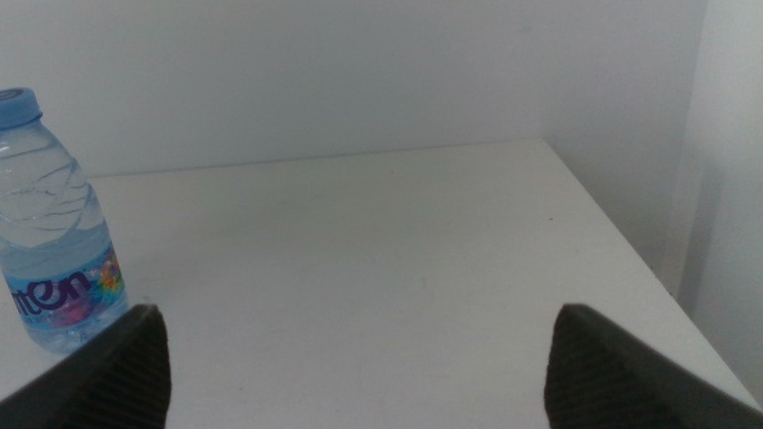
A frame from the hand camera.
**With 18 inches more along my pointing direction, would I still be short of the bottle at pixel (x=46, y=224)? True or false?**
False

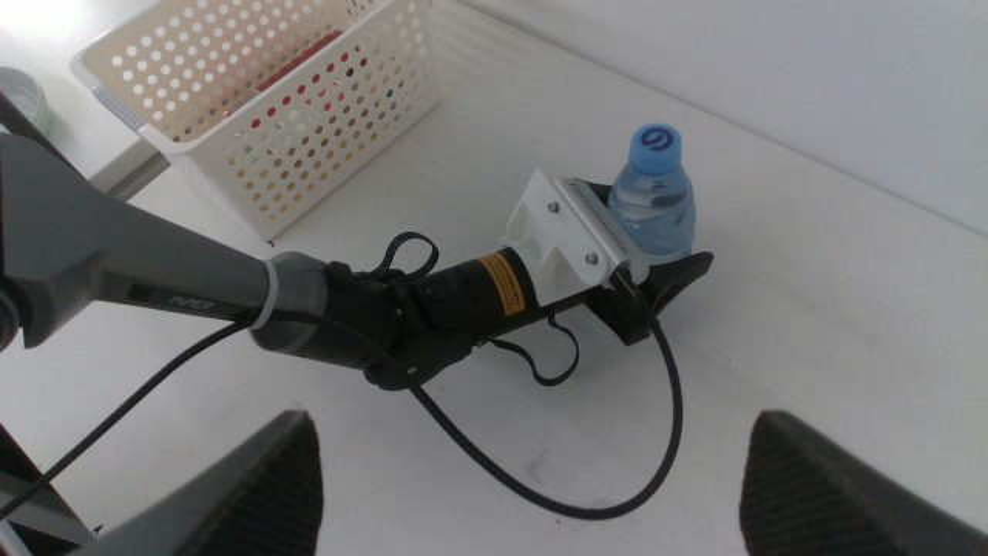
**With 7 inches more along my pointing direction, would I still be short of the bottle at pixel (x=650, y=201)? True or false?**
True

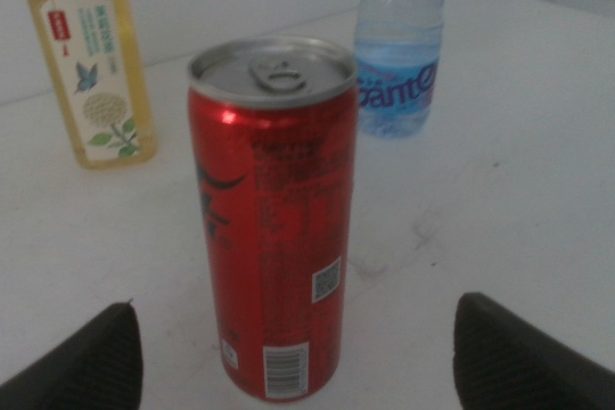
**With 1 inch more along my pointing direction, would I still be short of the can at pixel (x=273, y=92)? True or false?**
True

